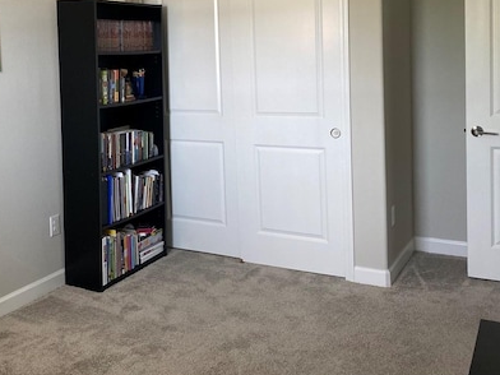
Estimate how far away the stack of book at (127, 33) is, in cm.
413.7
